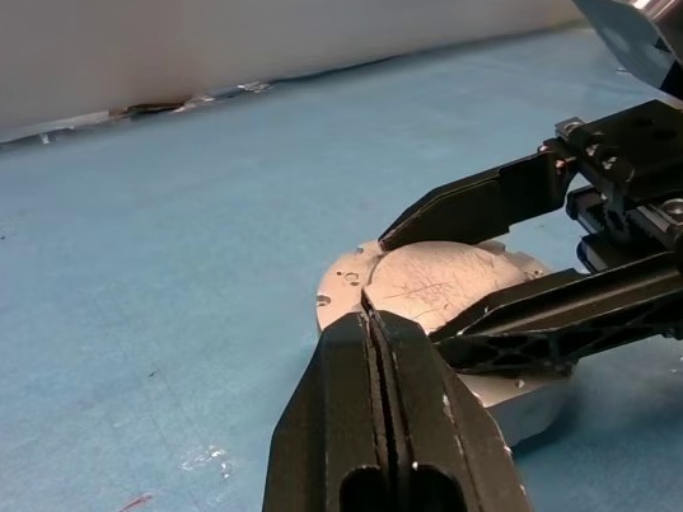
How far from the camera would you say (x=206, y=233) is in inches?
11.46

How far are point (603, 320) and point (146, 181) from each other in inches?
12.47

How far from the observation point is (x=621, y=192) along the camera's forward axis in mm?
147

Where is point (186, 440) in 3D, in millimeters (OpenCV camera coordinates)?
(-54, 64, 170)

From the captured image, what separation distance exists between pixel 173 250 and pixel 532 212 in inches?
7.34

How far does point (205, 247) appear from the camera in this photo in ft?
0.914

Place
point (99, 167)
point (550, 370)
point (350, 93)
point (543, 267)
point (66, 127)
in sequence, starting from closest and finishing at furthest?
point (550, 370) → point (543, 267) → point (99, 167) → point (66, 127) → point (350, 93)

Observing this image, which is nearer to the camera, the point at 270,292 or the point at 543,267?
the point at 543,267

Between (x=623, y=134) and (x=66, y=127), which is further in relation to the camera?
(x=66, y=127)

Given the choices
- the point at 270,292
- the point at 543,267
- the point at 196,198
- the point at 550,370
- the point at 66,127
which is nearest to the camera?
the point at 550,370

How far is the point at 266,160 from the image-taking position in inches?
15.10

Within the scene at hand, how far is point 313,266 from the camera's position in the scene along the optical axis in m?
0.259

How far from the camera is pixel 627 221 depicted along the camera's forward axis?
149 millimetres

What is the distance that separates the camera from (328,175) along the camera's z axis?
1.166ft

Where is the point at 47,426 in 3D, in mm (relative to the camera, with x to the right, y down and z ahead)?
(-106, 62, 175)

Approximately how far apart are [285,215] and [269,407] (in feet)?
0.488

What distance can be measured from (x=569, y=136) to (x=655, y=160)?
0.035 metres

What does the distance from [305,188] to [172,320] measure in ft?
0.482

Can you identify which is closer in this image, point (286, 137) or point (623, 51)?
point (623, 51)

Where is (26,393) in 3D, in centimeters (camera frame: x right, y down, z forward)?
(-12.3, 5.4, 18.8)

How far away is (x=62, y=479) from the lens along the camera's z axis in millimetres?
157

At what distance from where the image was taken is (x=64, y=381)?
193mm

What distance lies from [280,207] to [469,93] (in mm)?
295
